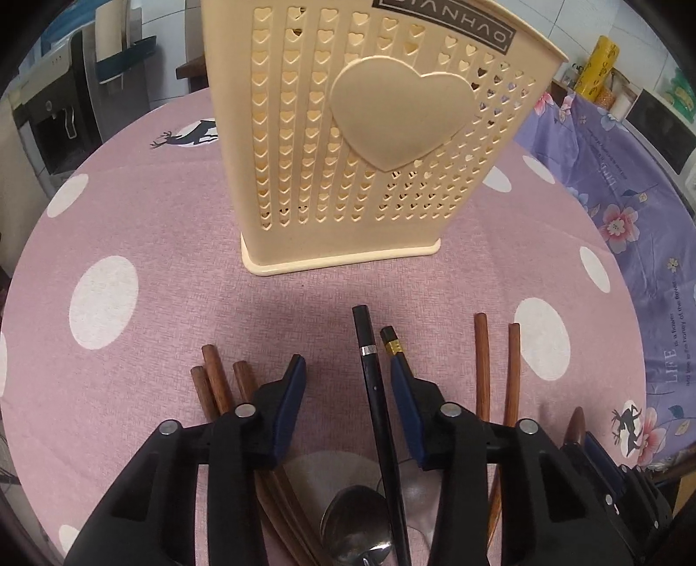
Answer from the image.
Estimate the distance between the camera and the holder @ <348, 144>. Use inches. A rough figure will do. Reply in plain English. Roughly 3 in from the viewpoint.
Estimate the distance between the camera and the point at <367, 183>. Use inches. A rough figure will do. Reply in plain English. Roughly 4 in from the viewpoint.
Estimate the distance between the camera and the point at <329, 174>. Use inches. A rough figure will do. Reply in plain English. Roughly 4 in from the viewpoint.
